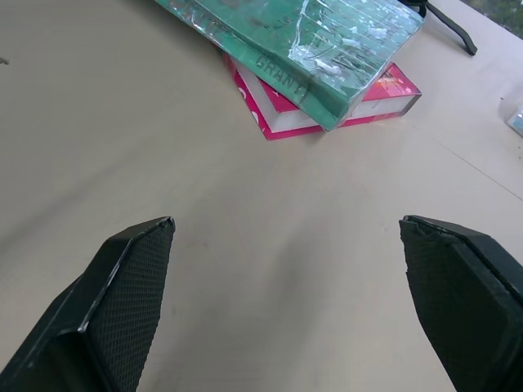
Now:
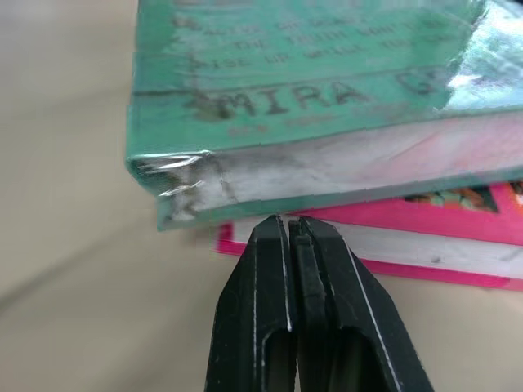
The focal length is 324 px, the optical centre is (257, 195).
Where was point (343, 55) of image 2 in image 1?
out of view
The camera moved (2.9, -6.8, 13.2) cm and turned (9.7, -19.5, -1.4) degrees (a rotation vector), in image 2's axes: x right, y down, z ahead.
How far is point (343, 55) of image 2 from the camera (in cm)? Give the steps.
Same point in image 1: out of view, so can't triangulate
Estimated depth ≈ 12.0 cm
